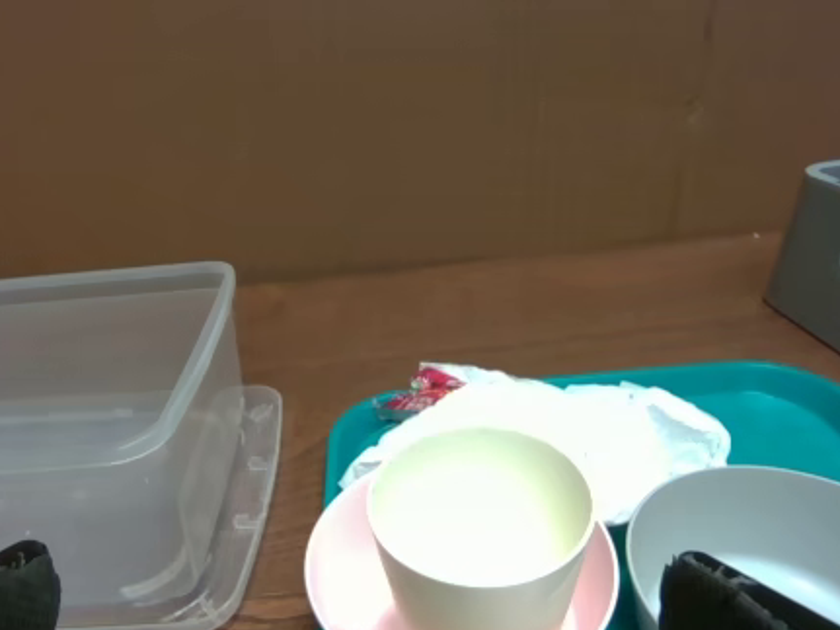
1. If the gripper moved sideways into the white cup, which side of the gripper, right or left, would trail behind the contact, as the camera sees it?
left
2. Does the right side of the frame lie nearer to the white napkin at 630,432 than the left side does?
yes
3. Seen from the camera, to align the gripper with the white cup, should I move the gripper left or right?
right
